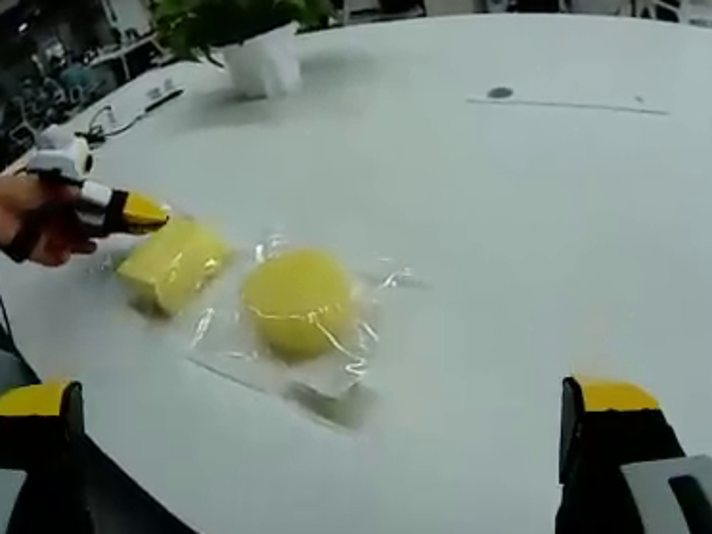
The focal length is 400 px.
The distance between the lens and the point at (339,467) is 0.222 meters.
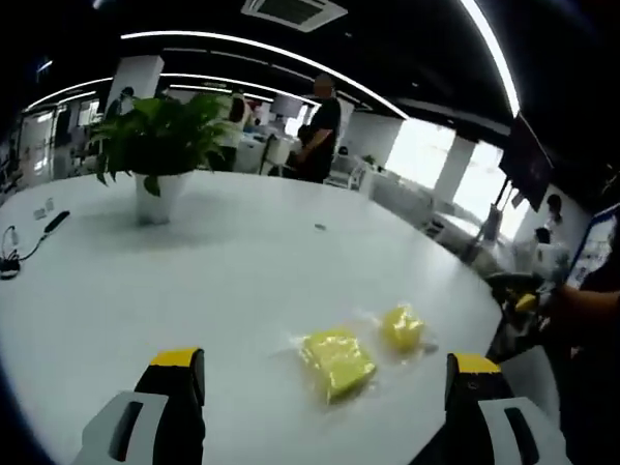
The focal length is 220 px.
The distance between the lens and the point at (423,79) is 2.721 meters.
